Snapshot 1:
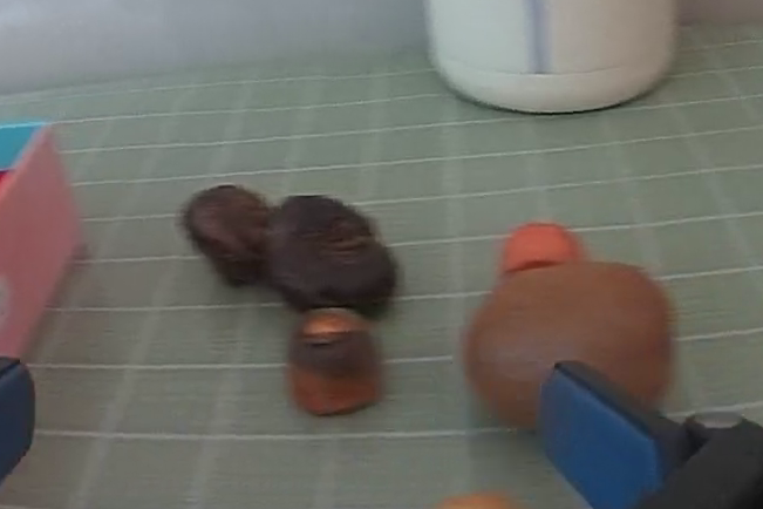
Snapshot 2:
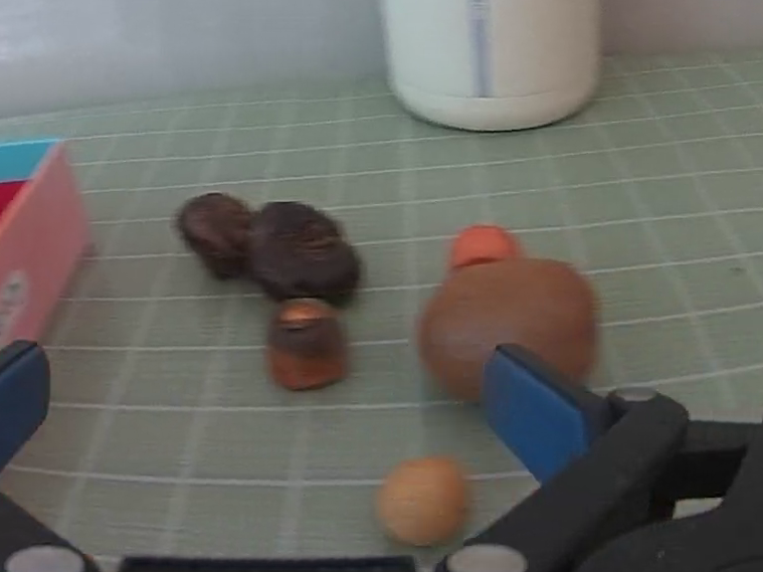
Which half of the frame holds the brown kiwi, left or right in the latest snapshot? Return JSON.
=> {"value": "right"}
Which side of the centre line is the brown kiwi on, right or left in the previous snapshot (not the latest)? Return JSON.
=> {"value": "right"}
